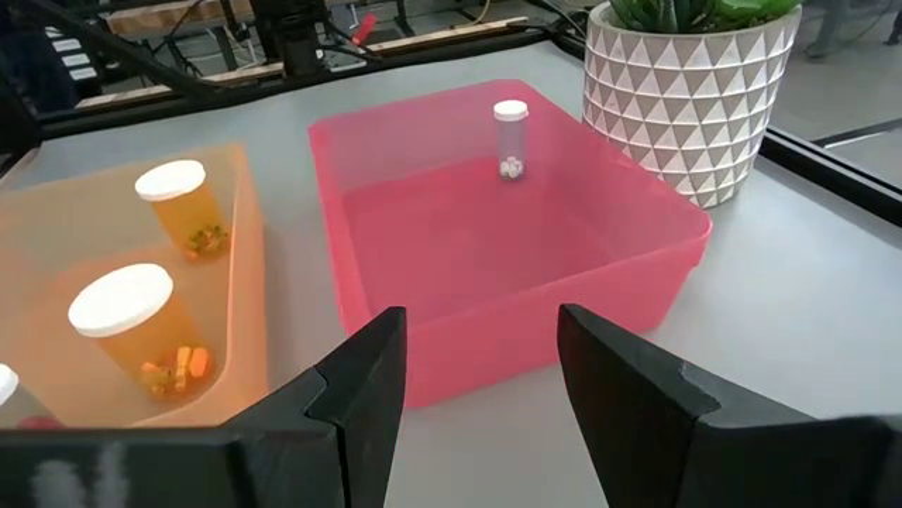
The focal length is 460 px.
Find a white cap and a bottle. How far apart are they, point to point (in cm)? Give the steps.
White cap: pixel (127, 295), depth ~ 22.7 cm
Bottle: pixel (512, 112), depth ~ 35.6 cm
Offset in the image plane ~ 24.7 cm
Depth offset = 35.6 - 22.7 = 12.9 cm
Straight-line distance = sqrt(offset in the image plane**2 + depth offset**2) = sqrt(24.7**2 + 12.9**2) = 27.9 cm
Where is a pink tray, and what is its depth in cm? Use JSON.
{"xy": [465, 246], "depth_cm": 33.0}
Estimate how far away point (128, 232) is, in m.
0.36
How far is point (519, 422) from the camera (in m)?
0.22
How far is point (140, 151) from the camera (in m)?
0.53
